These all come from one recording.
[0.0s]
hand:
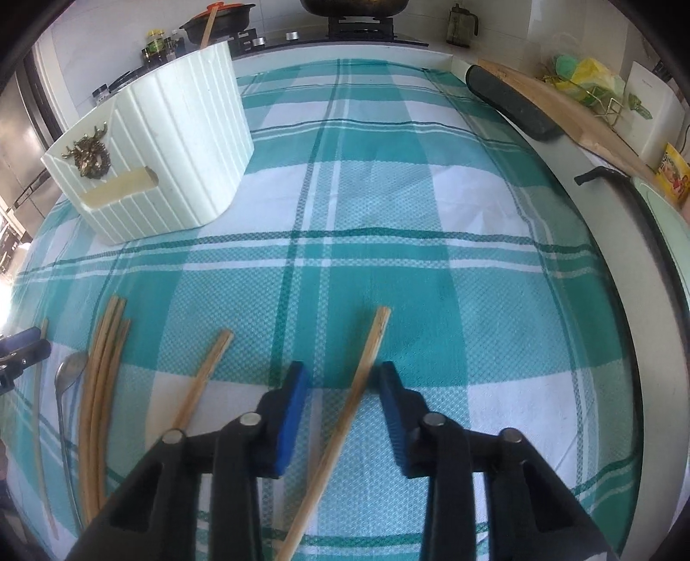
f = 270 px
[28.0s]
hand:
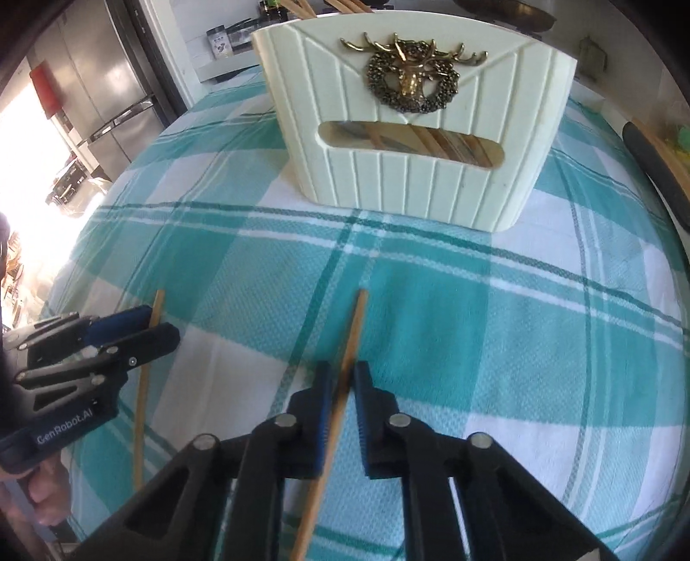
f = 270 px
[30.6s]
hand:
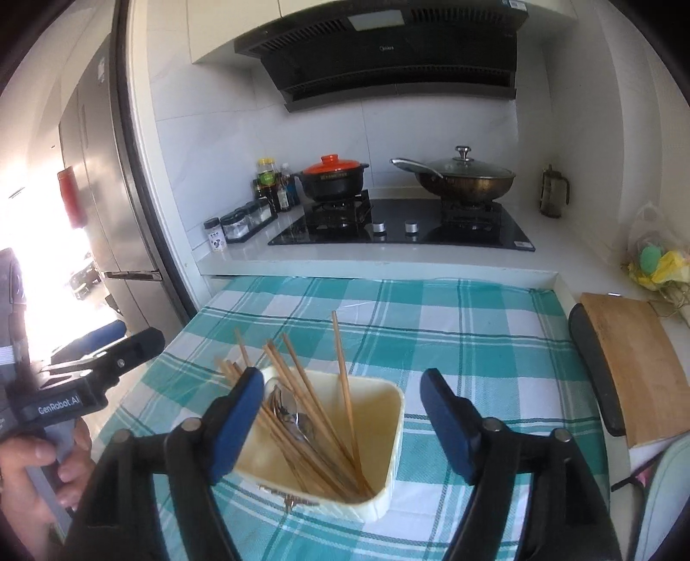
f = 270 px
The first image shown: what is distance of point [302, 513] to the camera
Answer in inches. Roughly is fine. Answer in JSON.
{"result_in": 4}
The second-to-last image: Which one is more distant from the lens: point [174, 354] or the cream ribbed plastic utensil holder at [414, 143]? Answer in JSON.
{"result": "point [174, 354]"}
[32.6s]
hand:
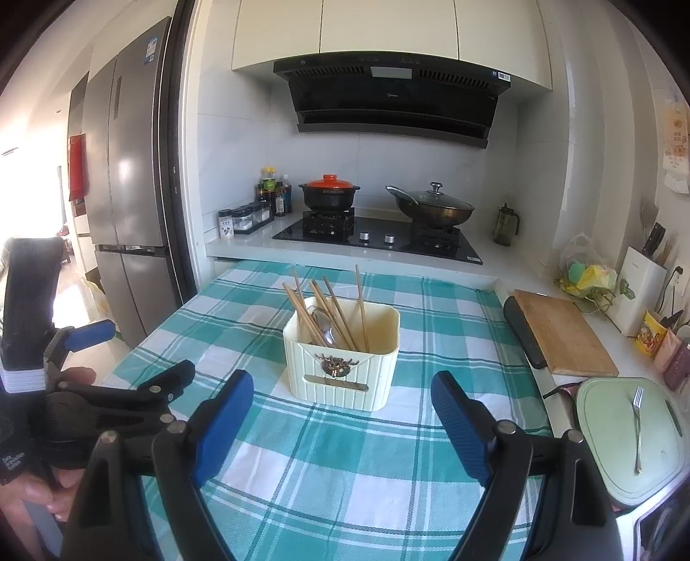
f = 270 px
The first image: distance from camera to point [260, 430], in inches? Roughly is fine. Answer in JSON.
{"result_in": 3}
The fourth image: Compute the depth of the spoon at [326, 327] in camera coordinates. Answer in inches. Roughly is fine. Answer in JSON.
{"result_in": 17}
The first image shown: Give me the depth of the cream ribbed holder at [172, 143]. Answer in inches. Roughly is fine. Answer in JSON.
{"result_in": 5}
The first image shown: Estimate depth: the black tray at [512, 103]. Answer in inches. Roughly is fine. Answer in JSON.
{"result_in": 8}
